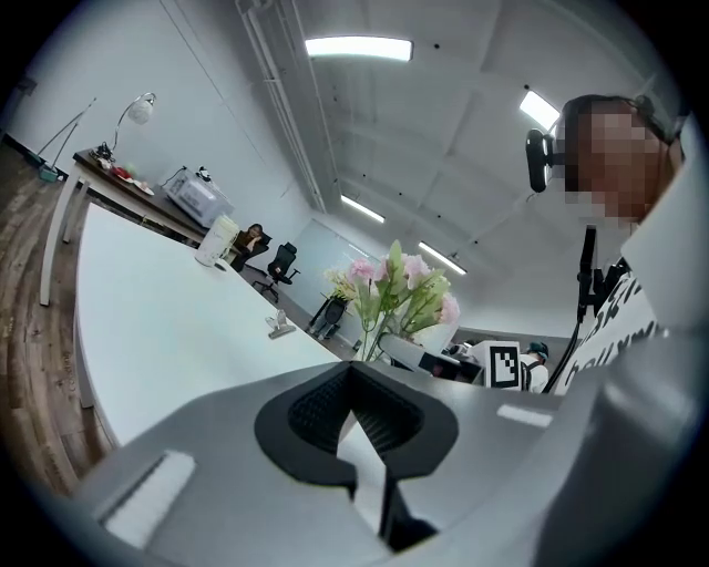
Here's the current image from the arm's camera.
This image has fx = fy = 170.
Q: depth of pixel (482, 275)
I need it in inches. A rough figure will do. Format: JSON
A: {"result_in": 163}
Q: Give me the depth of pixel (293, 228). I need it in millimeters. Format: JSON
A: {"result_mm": 4831}
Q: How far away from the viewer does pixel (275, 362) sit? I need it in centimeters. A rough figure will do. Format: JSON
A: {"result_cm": 34}
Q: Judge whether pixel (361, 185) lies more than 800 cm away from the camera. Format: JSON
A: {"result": false}
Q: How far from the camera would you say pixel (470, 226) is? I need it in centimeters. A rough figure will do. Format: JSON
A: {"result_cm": 322}
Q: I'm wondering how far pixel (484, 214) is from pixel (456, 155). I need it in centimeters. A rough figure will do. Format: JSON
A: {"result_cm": 131}
